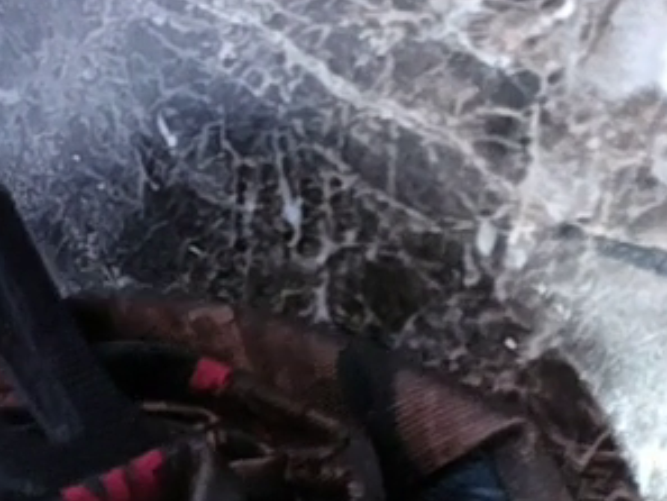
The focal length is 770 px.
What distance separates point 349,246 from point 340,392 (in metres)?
0.018

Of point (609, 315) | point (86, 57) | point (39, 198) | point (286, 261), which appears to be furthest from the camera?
point (39, 198)

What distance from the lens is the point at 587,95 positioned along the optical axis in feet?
0.212

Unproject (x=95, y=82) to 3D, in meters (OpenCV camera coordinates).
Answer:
(-0.043, -0.031, 0.132)

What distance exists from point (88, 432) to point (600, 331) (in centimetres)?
5.4

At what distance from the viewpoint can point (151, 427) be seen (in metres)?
0.080

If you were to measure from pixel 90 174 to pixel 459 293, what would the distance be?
0.279ft

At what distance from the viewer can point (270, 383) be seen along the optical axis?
0.278ft

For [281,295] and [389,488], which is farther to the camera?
[281,295]

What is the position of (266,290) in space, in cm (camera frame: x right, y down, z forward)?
(-0.9, 0.5, 10.3)

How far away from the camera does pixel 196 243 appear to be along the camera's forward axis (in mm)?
114

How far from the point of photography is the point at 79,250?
0.483 ft

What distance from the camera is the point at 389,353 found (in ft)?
0.260

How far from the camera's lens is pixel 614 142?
0.064 m

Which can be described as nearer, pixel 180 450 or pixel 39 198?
pixel 180 450

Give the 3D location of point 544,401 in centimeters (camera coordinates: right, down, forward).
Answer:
(2.1, 1.4, 7.2)

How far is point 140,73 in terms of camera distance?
0.120 m

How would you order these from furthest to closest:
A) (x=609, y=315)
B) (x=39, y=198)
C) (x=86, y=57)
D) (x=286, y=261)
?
(x=39, y=198), (x=86, y=57), (x=286, y=261), (x=609, y=315)

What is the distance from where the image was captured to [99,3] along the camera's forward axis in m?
0.128

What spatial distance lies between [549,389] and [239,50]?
0.060 m

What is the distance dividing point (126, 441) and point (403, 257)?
0.036m

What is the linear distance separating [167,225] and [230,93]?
0.089 feet

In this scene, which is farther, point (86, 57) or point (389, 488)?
point (86, 57)
